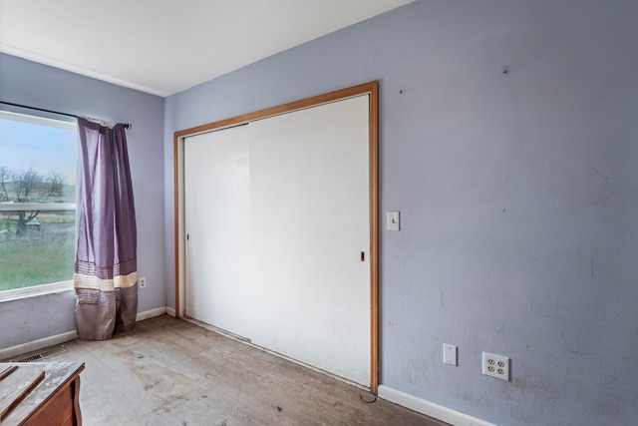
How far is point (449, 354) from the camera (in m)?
1.79
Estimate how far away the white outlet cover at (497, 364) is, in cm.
165.9
